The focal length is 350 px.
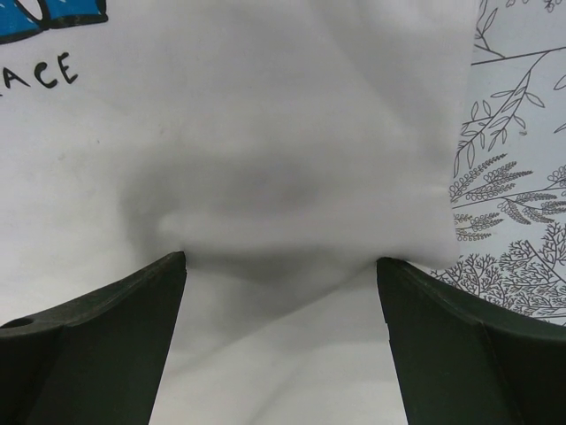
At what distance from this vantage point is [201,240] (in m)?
0.148

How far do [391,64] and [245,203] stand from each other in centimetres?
7.3

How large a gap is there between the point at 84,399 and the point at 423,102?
0.430 ft

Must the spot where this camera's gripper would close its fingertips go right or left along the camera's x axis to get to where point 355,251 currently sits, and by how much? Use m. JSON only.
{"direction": "right", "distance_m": 0.032}

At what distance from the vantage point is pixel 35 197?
14.1cm

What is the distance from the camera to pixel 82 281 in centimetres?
16.0

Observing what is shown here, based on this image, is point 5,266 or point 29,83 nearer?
point 29,83

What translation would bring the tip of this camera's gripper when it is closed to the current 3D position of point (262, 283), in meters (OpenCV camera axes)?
(-0.008, 0.011, 0.009)

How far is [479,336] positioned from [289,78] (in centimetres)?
9.4

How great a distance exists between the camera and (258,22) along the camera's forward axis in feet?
0.365

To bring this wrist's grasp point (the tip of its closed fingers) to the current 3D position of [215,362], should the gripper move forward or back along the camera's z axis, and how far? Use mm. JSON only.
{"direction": "forward", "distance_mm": 32}

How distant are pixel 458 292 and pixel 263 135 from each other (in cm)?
8.2

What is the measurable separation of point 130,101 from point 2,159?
0.060 m

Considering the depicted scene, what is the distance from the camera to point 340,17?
110 millimetres

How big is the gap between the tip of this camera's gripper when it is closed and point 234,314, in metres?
0.040

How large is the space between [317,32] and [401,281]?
87 millimetres

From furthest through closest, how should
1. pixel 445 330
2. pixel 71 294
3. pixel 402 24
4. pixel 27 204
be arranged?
pixel 71 294 → pixel 27 204 → pixel 402 24 → pixel 445 330

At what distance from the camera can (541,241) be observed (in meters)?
0.148

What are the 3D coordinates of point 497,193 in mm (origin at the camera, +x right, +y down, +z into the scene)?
(86, -9, 138)

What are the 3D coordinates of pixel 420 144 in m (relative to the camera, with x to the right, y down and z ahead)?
(0.051, -0.027, 0.129)

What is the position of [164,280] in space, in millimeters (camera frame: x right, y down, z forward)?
(-42, 23, 123)

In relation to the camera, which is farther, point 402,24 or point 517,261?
point 517,261

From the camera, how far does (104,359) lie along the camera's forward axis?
8.3 centimetres

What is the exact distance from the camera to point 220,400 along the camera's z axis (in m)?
0.194

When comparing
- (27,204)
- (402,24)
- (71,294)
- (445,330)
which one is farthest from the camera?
(71,294)

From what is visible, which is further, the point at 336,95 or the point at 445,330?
the point at 336,95

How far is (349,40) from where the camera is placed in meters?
0.113
